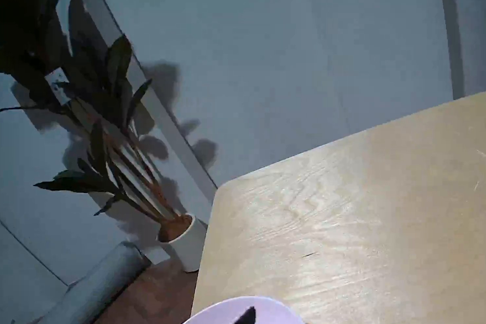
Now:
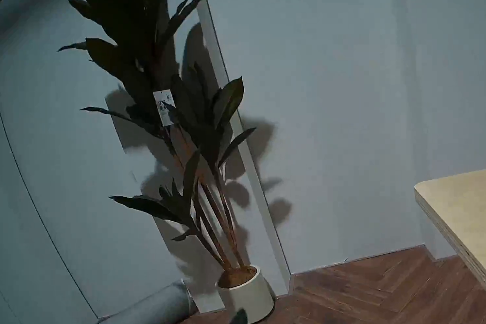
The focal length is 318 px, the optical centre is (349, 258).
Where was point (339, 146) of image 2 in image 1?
[250, 75]
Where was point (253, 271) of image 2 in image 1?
[188, 220]
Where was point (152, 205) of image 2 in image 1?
[71, 182]
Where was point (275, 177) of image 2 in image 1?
[192, 119]
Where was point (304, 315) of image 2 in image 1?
hidden
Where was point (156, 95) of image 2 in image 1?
[48, 77]
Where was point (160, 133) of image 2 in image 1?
[62, 109]
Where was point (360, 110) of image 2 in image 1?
[264, 33]
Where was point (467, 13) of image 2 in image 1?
out of view
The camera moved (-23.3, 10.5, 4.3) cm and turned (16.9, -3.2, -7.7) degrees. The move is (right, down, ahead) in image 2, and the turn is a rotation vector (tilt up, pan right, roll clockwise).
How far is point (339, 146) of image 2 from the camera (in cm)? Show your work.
Same point in image 1: (250, 75)
Lens distortion: too large to triangulate
Estimated depth ≈ 154.5 cm
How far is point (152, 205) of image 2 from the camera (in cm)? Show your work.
Same point in image 1: (71, 182)
Lens distortion: too large to triangulate
Estimated depth ≈ 115.7 cm
